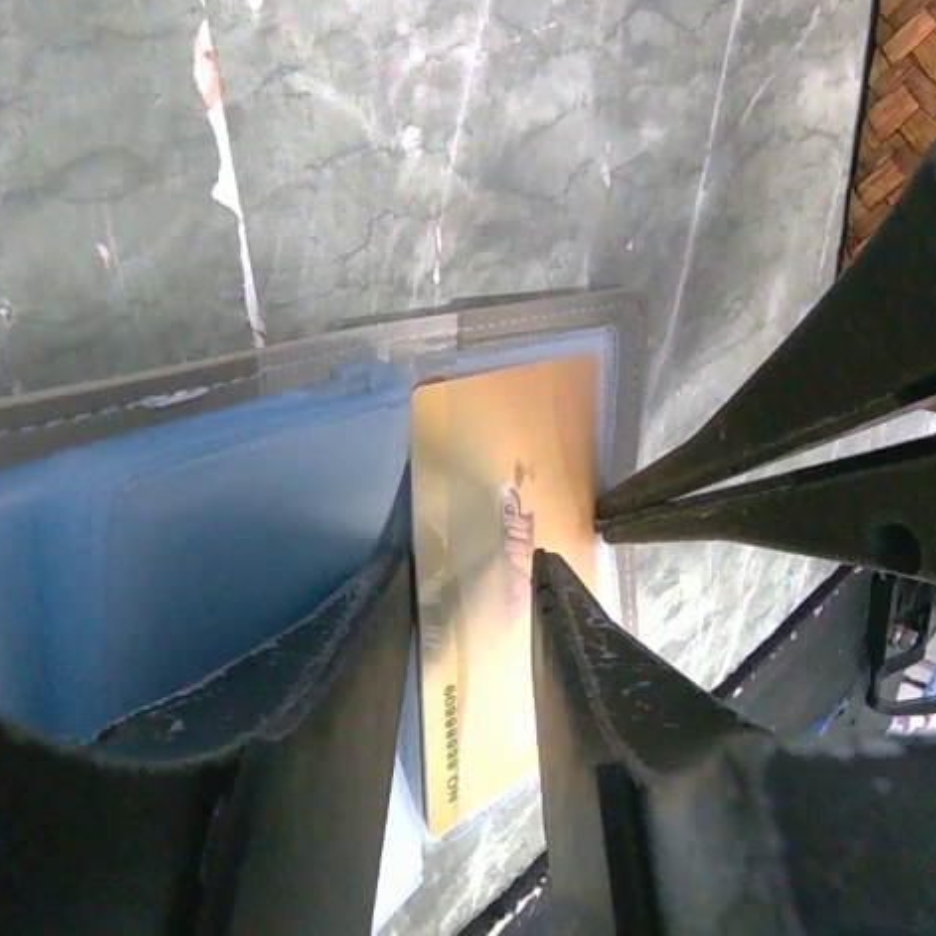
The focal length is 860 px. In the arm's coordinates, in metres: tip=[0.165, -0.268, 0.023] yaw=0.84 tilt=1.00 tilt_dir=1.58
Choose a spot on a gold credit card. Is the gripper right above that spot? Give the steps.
Gold credit card: at (501, 424)
Going straight down, the gripper lands at: (459, 561)
Error right in the picture ~ 0.010 m
Error up in the picture ~ 0.023 m
Picture right, in the arm's axes = (cos(yaw), sin(yaw)) = (cos(0.84), sin(0.84)) = (0.667, 0.745)
Picture up, in the arm's axes = (-sin(yaw), cos(yaw)) = (-0.745, 0.667)
Move = error right * picture right + error up * picture up = 0.010 * (0.667, 0.745) + 0.023 * (-0.745, 0.667) = (-0.010, 0.023) m
Target = tip + move = (0.165, -0.268) + (-0.010, 0.023) = (0.155, -0.245) m
Distance to move = sqrt((-0.010)**2 + 0.023**2) = 0.025 m
Lined up (within 0.02 m)? 0.025 >= 0.02, so no
